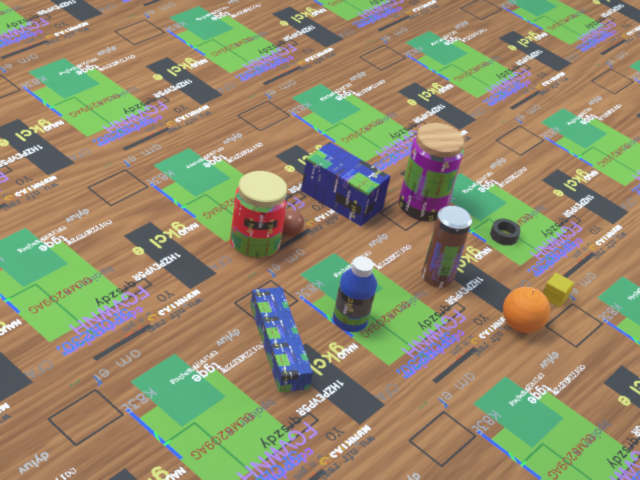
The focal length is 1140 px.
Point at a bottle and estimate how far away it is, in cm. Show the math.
Pixel: (355, 296)
Edge pixels: (338, 289), (373, 298)
Apparent size = √((373 - 338)² + (298 - 289)²) = 36 px
Actual size ≈ 5.3 cm
Distance = focal length × actual size / apparent size = 1140 × 5.3 / 36 = 167.8 cm
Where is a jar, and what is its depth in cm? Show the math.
Pixel: (258, 214)
Edge pixels: (251, 257), (265, 172)
Apparent size = √((265 - 251)² + (257 - 172)²) = 86 px
Actual size ≈ 13.6 cm
Distance = focal length × actual size / apparent size = 1140 × 13.6 / 86 = 180.3 cm
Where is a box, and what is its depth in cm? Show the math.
Pixel: (281, 340)
Edge pixels: (263, 345), (298, 333)
Apparent size = √((298 - 263)² + (345 - 333)²) = 37 px
Actual size ≈ 5.3 cm
Distance = focal length × actual size / apparent size = 1140 × 5.3 / 37 = 163.3 cm
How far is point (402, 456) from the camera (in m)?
1.557
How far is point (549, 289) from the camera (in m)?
1.825
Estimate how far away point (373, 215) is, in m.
1.932
